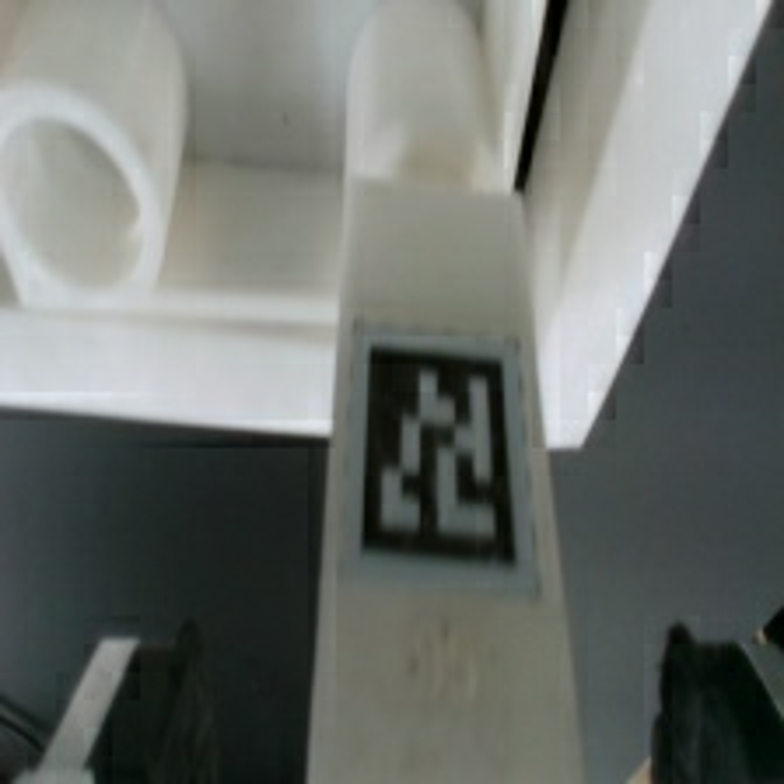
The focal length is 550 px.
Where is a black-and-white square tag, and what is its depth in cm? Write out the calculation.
Position in the image: (439, 470)
Edges: (352, 454), (524, 461)
Span in the image = sqrt((524 - 352)**2 + (461 - 454)**2) = 172 px
Real span ~ 2.5 cm
Depth = focal length * real span / span in the image = 550 * 2.5 / 172 = 8.0 cm
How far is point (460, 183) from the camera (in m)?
0.11
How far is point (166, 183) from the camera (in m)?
0.11
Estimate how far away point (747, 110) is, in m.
0.14
